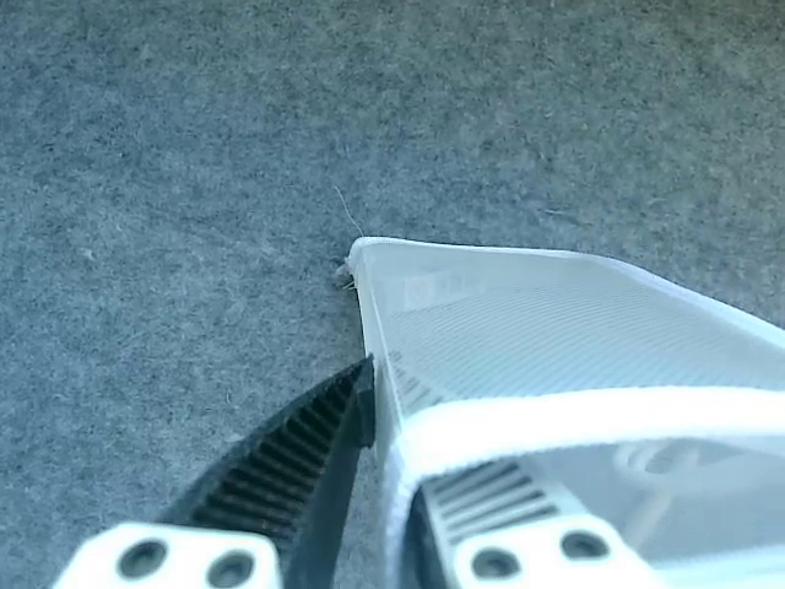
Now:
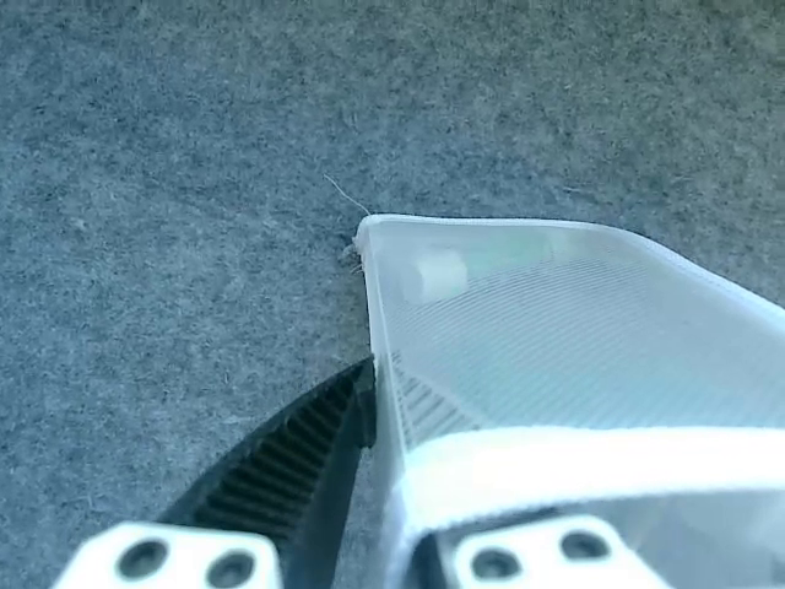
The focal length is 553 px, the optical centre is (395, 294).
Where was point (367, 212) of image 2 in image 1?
[359, 235]
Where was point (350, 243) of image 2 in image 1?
[342, 264]
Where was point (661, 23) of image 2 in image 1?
[637, 52]
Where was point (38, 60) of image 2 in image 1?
[47, 100]
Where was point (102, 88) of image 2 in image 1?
[107, 125]
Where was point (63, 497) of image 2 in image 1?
[74, 514]
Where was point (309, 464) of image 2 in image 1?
on the gripper
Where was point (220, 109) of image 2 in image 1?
[219, 143]
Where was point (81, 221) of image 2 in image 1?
[89, 251]
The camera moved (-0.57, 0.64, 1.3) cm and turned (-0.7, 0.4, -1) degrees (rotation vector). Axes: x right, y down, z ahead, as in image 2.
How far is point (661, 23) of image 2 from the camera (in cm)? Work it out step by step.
In image 1: (637, 52)
Lens distortion: small
Corrected for the turn = (637, 52) rotated by (0.7, -0.4, 1) degrees = (638, 49)
Disparity in y = 49 - 23 = 26 px
Pixels from centre = 49 - 294 = -245 px
Depth = (focal length * move down - pixels from centre * move ahead) / disparity = (553 * 0.64 - (-245) * 1.3) / 26 = (353.92 - (-318.5)) / 26 = 672.42 / 26 = 25.9 cm
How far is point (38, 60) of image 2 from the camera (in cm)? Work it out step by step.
In image 1: (47, 100)
Lens distortion: small
Corrected for the turn = (47, 100) rotated by (0.7, -0.4, 1) degrees = (44, 85)
Disparity in y = 85 - 60 = 25 px
Pixels from centre = 85 - 294 = -209 px
Depth = (focal length * move down - pixels from centre * move ahead) / disparity = (553 * 0.64 - (-209) * 1.3) / 25 = (353.92 - (-271.7)) / 25 = 625.62 / 25 = 25.0 cm
